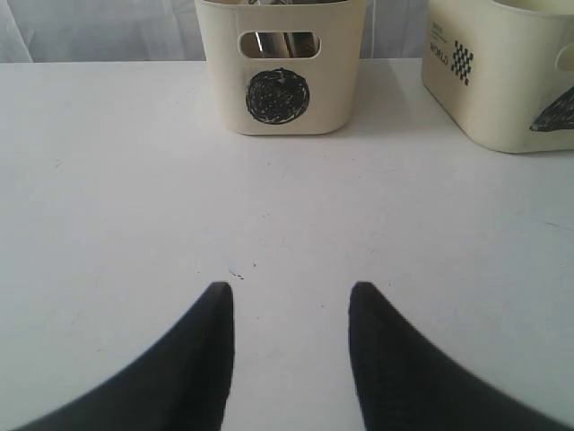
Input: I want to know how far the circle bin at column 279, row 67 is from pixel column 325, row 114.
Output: 2.9 in.
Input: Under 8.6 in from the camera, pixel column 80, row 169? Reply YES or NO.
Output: NO.
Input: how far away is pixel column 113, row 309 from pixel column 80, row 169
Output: 8.0 in.
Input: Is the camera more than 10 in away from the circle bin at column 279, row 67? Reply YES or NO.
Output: YES.
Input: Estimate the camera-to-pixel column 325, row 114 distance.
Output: 18.9 in.
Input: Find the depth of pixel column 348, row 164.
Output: 17.9 in.
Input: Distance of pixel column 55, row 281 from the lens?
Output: 13.0 in.
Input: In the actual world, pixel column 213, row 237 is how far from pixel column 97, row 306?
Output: 4.0 in.
